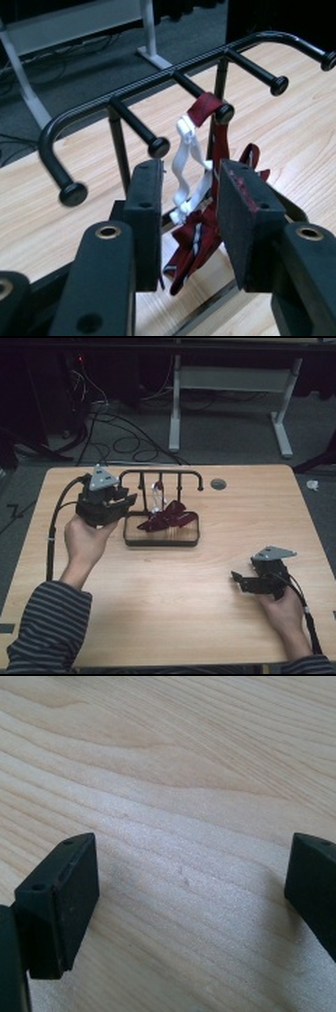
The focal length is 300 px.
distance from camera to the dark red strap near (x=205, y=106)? 6.7 inches
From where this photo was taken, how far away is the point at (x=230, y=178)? 3.7 inches
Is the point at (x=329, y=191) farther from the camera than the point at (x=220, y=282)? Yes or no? yes
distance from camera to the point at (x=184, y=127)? 6.9 inches
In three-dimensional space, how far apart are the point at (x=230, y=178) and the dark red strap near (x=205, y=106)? 3.4 inches
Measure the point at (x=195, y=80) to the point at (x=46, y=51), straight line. 66.3 inches
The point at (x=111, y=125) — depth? 7.6 inches
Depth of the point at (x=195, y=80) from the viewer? 20.5 inches
